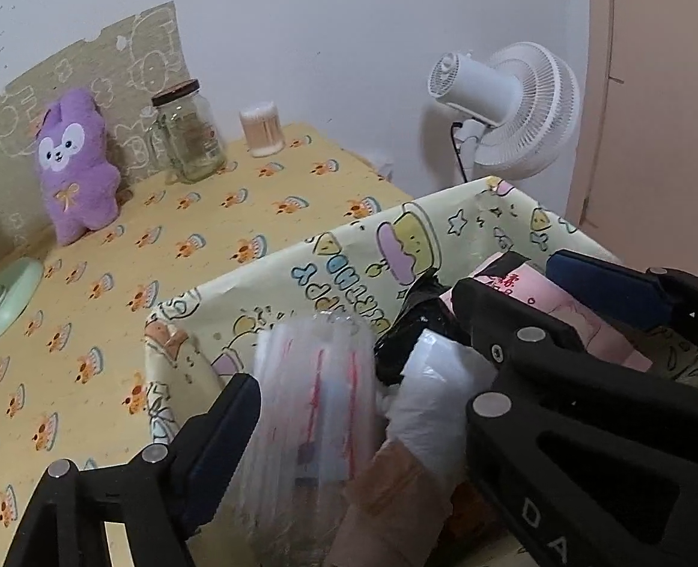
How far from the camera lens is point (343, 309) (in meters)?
0.188

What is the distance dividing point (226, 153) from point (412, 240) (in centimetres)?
48.1

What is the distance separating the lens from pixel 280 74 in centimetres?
56.2

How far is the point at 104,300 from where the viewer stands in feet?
1.075

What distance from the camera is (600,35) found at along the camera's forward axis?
0.681m

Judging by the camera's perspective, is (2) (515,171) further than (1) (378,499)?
Yes

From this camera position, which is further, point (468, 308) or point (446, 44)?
point (446, 44)

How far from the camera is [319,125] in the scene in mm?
653

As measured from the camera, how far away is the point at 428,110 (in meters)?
0.733

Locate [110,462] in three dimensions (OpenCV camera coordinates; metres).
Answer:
(-0.170, 0.124, 0.198)

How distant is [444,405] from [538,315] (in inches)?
1.78

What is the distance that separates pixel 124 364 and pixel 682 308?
348 millimetres

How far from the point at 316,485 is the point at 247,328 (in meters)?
0.086

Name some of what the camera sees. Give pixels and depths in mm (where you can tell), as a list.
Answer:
- clear bag pack (315, 400)
- yellow cartoon-print fabric bin (315, 275): 171 mm
- white plastic bag roll (436, 400): 116 mm

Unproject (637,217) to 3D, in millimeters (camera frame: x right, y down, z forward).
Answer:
(879, -205, 870)

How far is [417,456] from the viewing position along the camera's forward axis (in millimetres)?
100

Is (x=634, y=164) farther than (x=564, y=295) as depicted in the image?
Yes

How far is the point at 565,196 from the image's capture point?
3.665ft
